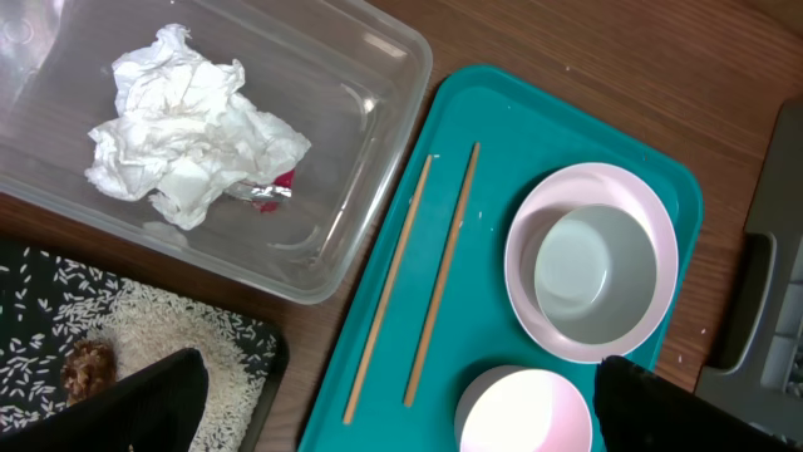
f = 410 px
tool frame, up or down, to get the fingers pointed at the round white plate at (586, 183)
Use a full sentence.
In gripper coordinates, the vertical direction toward the round white plate at (586, 183) is down.

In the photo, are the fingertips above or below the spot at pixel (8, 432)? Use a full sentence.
The fingertips appear above the spot at pixel (8, 432) in the photo.

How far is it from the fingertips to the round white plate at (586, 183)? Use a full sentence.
The Euclidean distance from the gripper fingertips to the round white plate at (586, 183) is 35.0 cm.

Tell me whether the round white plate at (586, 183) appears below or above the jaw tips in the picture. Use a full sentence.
In the picture, the round white plate at (586, 183) is above the jaw tips.

